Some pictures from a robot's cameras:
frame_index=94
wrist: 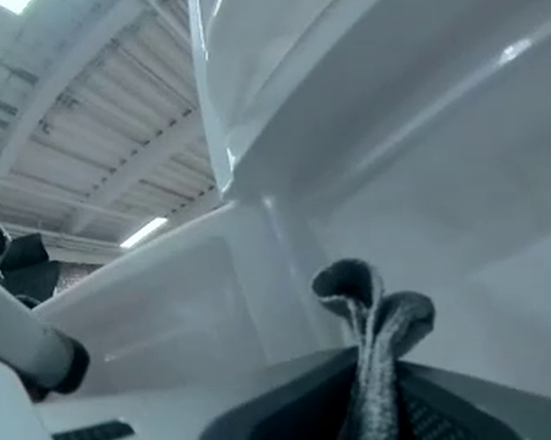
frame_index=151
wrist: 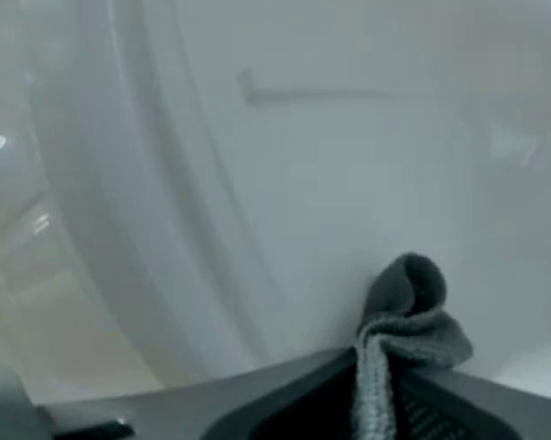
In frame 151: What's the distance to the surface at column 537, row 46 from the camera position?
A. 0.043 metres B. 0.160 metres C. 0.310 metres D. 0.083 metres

D. 0.083 metres

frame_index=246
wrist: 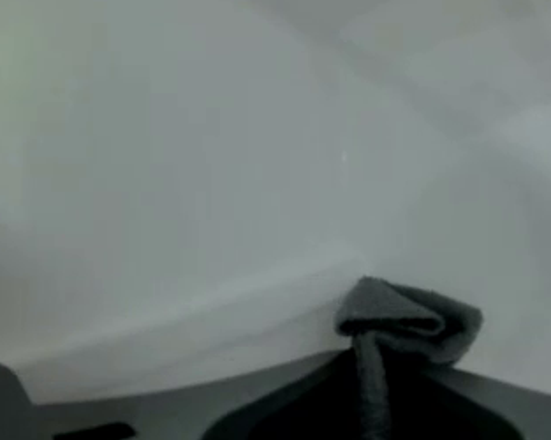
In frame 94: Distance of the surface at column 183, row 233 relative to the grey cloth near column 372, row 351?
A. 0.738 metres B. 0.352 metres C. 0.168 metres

C. 0.168 metres

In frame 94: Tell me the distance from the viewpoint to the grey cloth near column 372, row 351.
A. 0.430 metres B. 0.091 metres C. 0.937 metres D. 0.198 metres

B. 0.091 metres

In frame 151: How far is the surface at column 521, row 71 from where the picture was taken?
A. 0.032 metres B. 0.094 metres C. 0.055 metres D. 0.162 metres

B. 0.094 metres

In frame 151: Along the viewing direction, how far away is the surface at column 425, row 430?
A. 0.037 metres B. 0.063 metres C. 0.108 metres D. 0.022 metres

B. 0.063 metres

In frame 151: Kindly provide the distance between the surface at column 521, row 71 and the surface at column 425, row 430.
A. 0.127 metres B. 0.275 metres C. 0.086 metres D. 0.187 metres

D. 0.187 metres

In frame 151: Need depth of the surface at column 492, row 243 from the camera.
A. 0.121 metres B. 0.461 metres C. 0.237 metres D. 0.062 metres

A. 0.121 metres

